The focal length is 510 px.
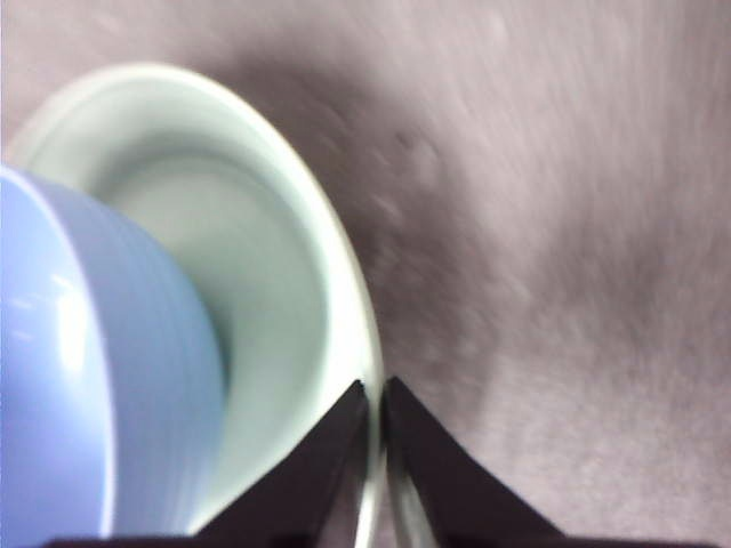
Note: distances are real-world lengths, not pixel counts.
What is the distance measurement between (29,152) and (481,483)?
18.6cm

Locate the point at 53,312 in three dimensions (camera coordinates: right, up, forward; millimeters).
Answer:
(-110, -14, 177)

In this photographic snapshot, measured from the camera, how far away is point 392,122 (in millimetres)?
171

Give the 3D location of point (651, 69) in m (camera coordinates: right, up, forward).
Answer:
(0.077, 0.057, 0.144)

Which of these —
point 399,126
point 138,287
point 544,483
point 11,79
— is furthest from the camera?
point 11,79

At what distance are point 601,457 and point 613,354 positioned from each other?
0.03m

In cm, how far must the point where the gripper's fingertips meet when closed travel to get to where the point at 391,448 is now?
1.8

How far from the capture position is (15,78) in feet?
0.82

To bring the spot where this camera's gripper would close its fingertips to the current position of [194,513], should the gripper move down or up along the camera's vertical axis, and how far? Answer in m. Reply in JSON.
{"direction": "down", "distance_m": 0.035}

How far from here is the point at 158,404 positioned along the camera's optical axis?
0.12 m

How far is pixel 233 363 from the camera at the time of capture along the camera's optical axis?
0.16 metres

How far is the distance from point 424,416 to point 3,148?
0.842 ft

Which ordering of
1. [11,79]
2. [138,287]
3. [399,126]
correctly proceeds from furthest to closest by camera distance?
1. [11,79]
2. [399,126]
3. [138,287]

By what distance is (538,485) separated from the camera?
148 mm

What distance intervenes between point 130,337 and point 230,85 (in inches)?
4.65

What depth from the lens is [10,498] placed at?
0.536 feet

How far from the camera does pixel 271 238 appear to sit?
0.533 feet

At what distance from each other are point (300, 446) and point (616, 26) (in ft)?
0.47

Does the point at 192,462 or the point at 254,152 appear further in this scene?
the point at 254,152

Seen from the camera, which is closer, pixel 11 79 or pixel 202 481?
pixel 202 481

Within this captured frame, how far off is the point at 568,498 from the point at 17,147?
21.4 cm

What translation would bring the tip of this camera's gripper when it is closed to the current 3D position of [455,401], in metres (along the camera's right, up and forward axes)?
(0.024, -0.010, 0.035)

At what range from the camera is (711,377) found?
13.5 cm

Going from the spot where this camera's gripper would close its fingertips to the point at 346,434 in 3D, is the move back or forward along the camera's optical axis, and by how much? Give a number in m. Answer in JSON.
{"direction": "back", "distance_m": 0.030}

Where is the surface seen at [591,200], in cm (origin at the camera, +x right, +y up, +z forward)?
(6.2, 2.1, 14.8)

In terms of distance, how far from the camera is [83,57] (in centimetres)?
23.2
